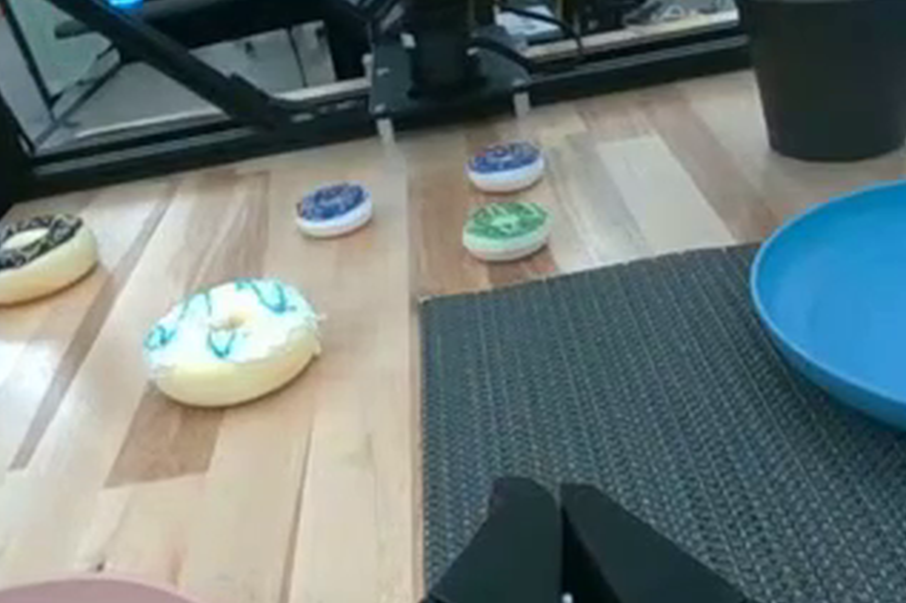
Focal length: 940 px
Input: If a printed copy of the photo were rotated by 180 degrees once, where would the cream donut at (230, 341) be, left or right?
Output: Right
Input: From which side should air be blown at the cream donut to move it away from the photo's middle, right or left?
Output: Right
